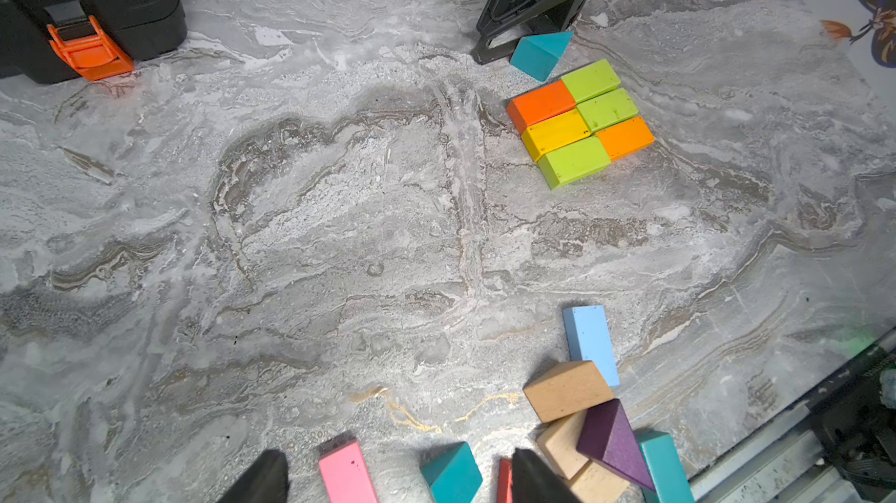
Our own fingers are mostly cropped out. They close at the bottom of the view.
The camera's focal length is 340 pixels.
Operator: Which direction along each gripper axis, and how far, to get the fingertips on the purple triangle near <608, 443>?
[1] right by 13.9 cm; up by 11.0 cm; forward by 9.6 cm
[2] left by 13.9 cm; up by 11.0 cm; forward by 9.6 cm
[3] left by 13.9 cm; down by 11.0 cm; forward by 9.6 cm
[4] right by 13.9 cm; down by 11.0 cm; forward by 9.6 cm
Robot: [4]
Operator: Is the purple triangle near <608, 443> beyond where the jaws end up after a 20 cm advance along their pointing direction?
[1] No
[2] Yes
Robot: [1]
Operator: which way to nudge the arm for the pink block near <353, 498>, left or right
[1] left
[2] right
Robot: [1]
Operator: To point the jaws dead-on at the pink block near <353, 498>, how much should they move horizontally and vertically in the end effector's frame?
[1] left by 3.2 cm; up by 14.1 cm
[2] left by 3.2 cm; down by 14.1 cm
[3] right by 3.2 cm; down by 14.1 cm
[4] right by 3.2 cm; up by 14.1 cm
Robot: [2]
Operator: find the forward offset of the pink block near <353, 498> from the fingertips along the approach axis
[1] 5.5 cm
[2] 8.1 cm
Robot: [2]
